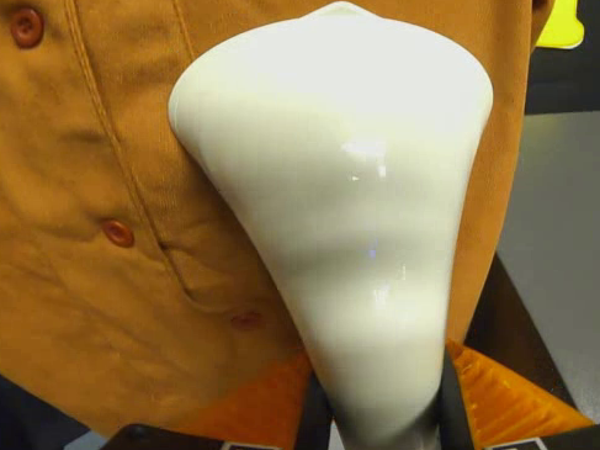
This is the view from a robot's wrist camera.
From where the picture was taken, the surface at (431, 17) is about 4.4 inches away.
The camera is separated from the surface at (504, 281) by 7.4 inches.
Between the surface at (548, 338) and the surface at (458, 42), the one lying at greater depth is the surface at (548, 338).
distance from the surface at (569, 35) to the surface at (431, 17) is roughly 27.8 inches
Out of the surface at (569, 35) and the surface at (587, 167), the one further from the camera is the surface at (569, 35).
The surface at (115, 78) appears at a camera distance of 4.5 inches.
